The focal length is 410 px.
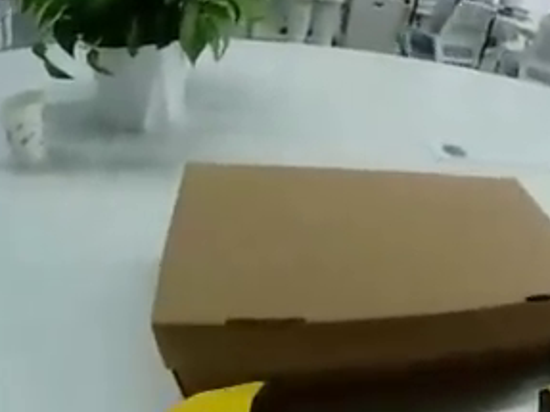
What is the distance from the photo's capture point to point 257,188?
295mm

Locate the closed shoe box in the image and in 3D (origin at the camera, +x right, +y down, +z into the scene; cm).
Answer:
[355,271], at (4.6, 3.8, 22.9)

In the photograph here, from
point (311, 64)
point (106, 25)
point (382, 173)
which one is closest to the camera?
point (382, 173)

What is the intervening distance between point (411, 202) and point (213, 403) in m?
0.228

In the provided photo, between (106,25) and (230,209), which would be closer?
(230,209)

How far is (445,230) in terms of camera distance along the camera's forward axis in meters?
0.262

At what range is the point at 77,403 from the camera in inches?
9.42

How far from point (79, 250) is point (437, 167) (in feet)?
1.498

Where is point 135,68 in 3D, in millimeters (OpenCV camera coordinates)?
(-194, -176, 495)

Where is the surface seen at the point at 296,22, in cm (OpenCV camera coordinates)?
(8.4, -127.8, 265.3)

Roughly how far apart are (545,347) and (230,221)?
0.862 feet

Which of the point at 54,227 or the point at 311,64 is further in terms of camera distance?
the point at 311,64

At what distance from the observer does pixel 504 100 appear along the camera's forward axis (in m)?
0.848

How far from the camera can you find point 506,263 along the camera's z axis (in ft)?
0.769

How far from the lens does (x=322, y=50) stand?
1002 millimetres

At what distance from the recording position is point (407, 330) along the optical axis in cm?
20.8

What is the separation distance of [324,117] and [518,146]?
0.349 meters

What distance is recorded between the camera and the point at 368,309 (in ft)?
0.672
